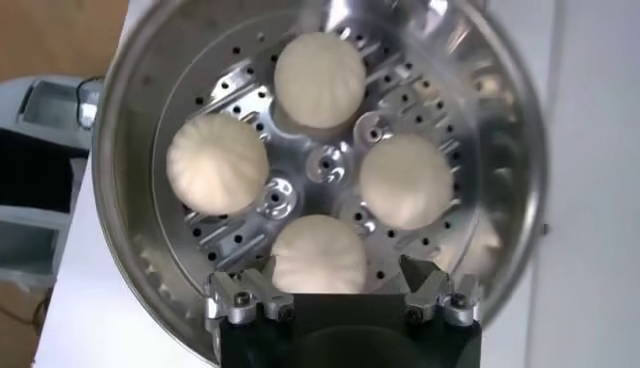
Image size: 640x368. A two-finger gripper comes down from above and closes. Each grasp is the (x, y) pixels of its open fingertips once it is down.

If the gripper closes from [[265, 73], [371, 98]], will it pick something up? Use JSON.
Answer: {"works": true}

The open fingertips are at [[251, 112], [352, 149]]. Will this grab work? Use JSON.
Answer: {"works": false, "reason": "slips"}

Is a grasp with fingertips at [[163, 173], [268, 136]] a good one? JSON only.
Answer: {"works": false, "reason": "blocked"}

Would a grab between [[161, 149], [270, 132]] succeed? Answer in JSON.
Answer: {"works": false, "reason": "blocked"}

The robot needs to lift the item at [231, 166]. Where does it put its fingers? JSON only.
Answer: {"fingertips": [[216, 223], [220, 111]]}

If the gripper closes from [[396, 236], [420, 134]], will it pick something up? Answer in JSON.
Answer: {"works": true}

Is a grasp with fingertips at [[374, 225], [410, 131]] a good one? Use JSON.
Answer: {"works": true}

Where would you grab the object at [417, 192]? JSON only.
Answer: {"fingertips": [[385, 131], [418, 236]]}

